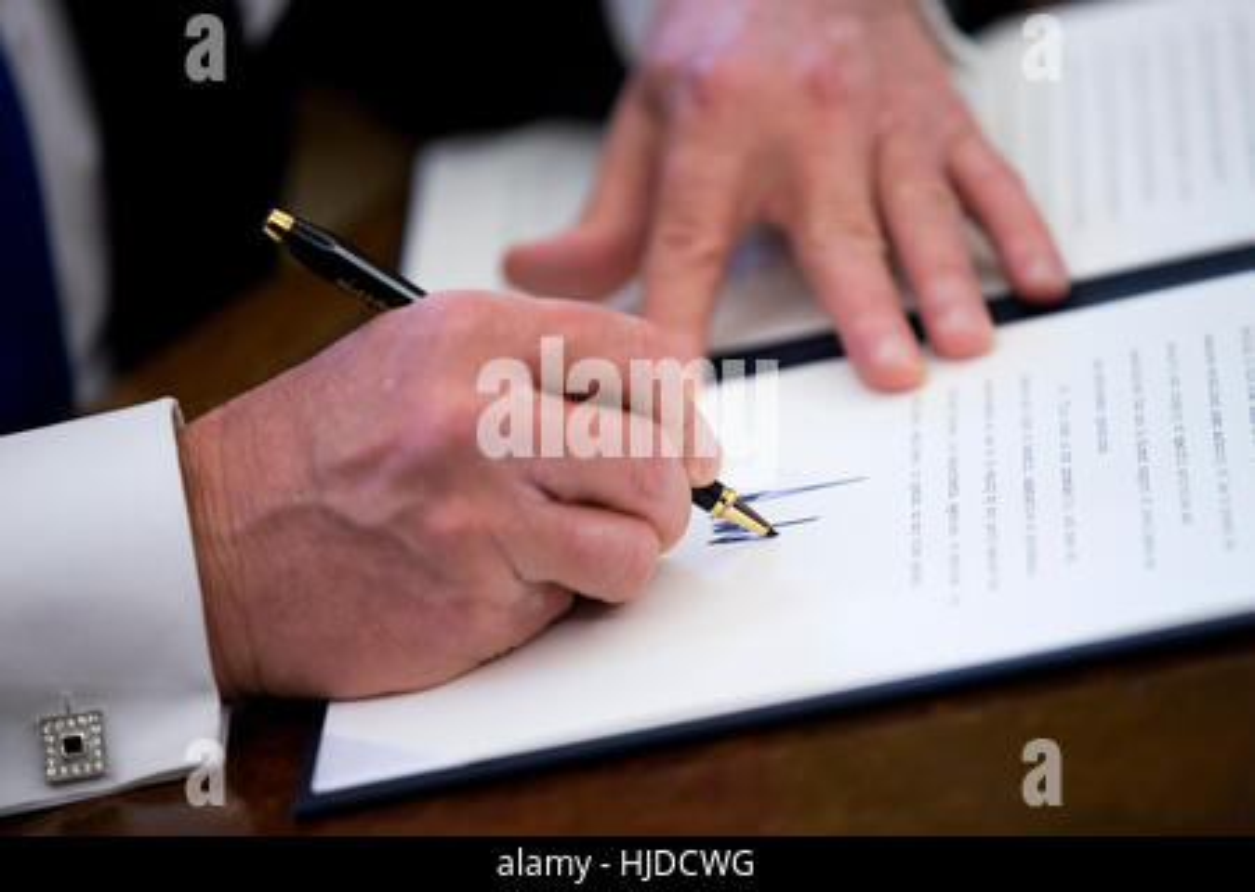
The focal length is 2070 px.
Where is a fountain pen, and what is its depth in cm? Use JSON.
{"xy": [405, 294], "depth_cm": 46.5}
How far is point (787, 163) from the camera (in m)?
0.548
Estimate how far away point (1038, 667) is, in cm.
40.6
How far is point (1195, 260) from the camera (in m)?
0.504
